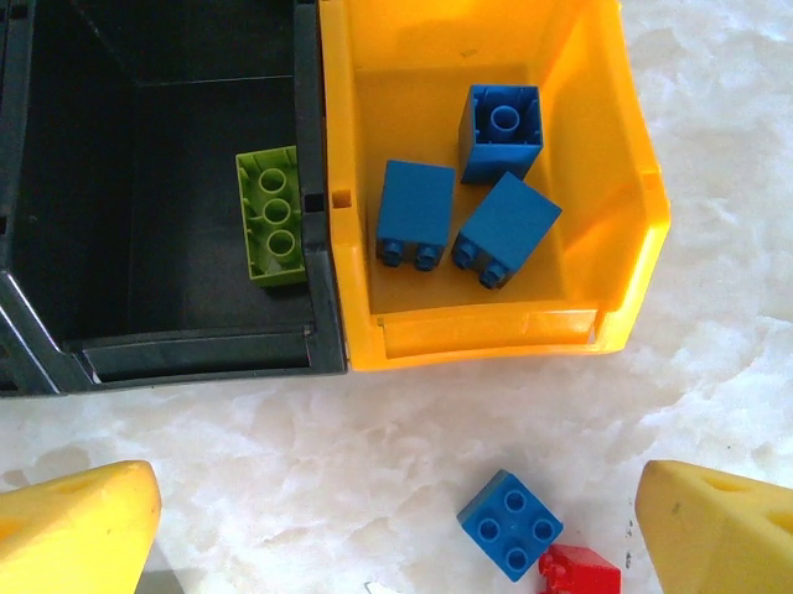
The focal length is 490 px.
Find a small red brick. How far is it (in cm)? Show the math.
Pixel: (576, 573)
Edge pixels: (539, 568), (618, 568)
Span in pixels = 618 − 539 = 79 px
True span ≈ 3.2 cm
Distance from the camera = focal length × true span / span in pixels = 490 × 3.2 / 79 = 19.8 cm
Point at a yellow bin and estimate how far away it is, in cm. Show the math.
Pixel: (626, 235)
Edge pixels: (328, 186), (660, 170)
Span in pixels = √((660 − 328)² + (186 − 170)²) = 332 px
True span ≈ 12.2 cm
Distance from the camera = focal length × true span / span in pixels = 490 × 12.2 / 332 = 18.0 cm
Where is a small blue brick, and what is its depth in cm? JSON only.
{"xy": [511, 524], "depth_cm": 20.5}
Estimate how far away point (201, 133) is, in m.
0.26
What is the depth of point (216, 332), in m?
0.20
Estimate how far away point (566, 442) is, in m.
0.23
